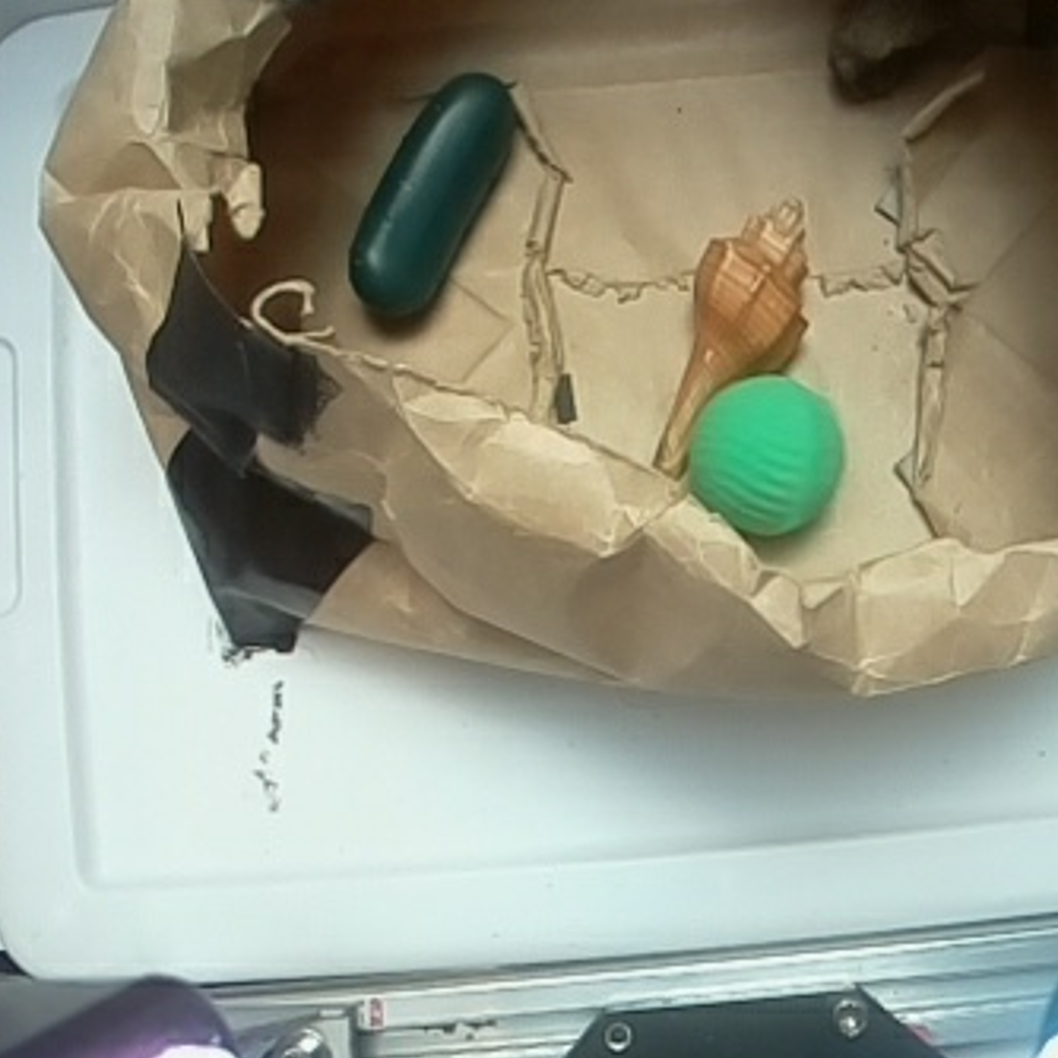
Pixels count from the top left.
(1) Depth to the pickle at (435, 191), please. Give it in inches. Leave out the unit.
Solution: 10.7
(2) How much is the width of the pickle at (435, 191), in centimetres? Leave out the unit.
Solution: 2.7
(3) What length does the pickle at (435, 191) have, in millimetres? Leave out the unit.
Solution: 73
